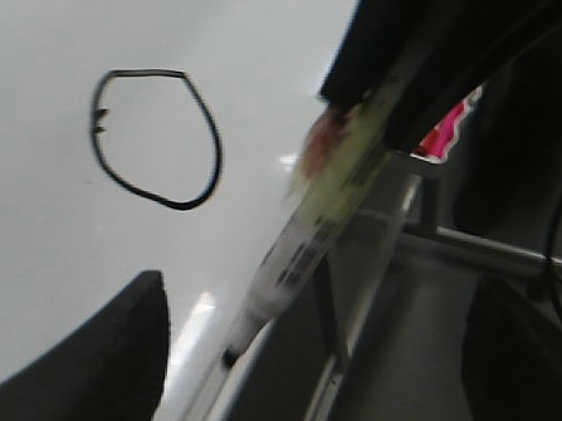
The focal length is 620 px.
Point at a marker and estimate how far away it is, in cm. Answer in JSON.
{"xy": [336, 194], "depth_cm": 17.7}
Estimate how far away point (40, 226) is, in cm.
28.0
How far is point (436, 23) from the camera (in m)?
0.15
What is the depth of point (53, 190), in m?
0.29
